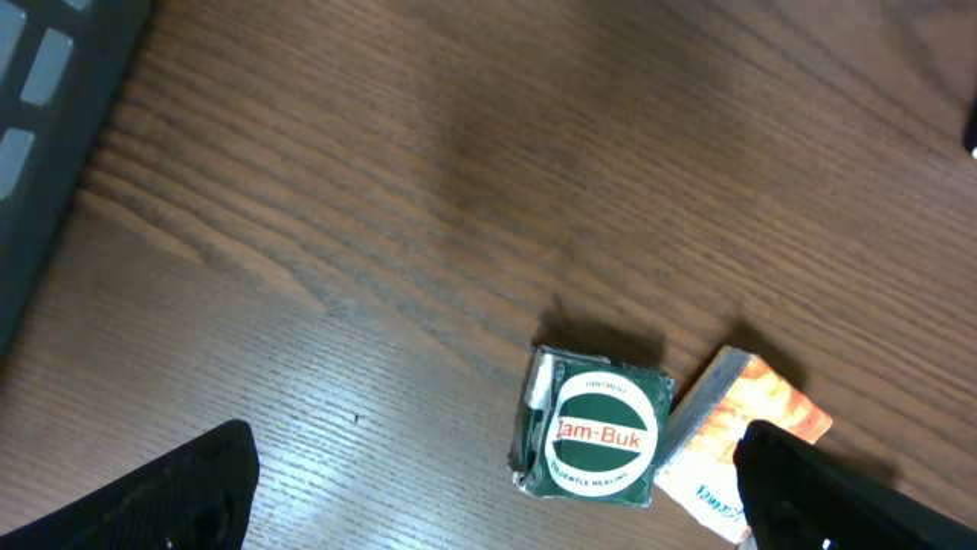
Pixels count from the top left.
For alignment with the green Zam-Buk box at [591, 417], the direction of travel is right.
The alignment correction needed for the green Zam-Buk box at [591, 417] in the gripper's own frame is 4.4 centimetres right and 7.7 centimetres down.
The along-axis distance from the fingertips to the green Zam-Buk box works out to 9.5 centimetres.
